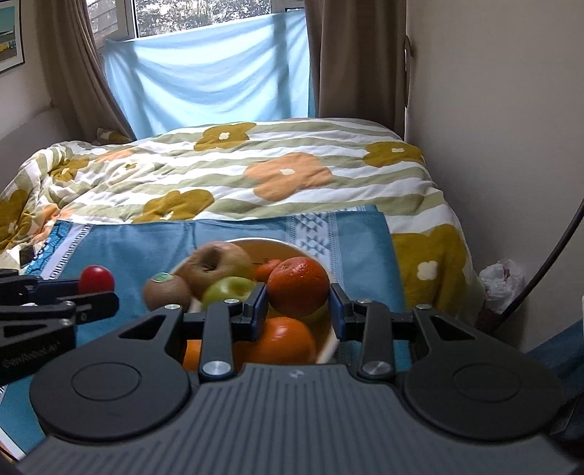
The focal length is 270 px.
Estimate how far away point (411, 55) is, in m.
1.073
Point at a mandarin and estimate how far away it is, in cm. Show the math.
Location: (298, 286)
Opposite edges: (270, 304), (325, 271)
Span in the image = √((325 − 270)² + (304 − 271)²) = 64 px
Physical span ≈ 3.2 cm
Distance from the camera = focal length × physical span / span in the image = 270 × 3.2 / 64 = 13.5 cm
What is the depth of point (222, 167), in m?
0.952
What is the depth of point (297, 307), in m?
0.126
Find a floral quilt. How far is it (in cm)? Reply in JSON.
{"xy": [255, 175], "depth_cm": 88.6}
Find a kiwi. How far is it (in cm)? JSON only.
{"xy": [166, 290], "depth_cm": 23.3}
